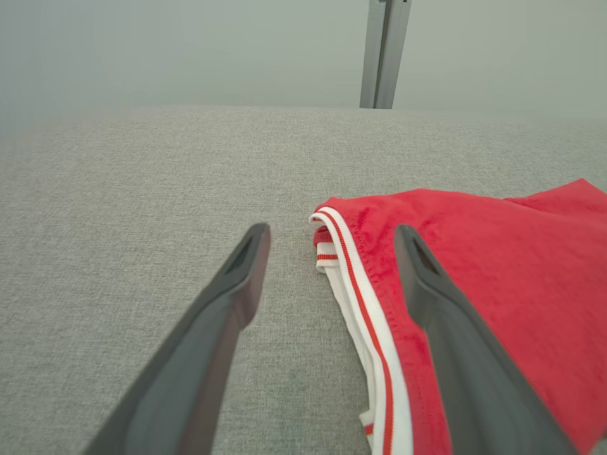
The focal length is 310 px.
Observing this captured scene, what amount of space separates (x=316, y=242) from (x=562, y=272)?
14.0 cm

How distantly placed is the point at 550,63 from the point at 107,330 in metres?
0.883

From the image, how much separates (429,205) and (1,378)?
251 mm

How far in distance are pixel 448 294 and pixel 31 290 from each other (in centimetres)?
23.1

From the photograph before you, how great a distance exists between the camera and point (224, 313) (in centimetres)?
7.4

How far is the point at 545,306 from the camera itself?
146 millimetres

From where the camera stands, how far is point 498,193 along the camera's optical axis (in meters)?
0.245

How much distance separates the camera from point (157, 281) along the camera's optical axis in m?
0.192

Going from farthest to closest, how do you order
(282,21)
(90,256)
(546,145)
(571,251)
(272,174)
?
(282,21), (546,145), (272,174), (90,256), (571,251)

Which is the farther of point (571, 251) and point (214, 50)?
point (214, 50)

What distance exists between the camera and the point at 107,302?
7.19 inches

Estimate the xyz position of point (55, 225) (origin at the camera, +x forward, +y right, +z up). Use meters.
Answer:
(0.228, -0.179, 0.001)

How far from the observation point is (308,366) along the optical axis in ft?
0.512

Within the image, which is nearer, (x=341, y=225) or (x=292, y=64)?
(x=341, y=225)

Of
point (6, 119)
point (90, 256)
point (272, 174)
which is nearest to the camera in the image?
point (90, 256)

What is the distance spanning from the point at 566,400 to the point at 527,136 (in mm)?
306

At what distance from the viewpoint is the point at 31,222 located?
0.233 meters

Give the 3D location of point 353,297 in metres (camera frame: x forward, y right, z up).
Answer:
(0.159, 0.026, -0.036)

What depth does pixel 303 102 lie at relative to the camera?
682mm

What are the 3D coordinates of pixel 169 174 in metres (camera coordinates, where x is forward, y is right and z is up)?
(0.271, -0.114, 0.046)

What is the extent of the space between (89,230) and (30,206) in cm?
6.8

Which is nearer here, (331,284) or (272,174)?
(331,284)

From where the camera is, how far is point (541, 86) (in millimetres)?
641
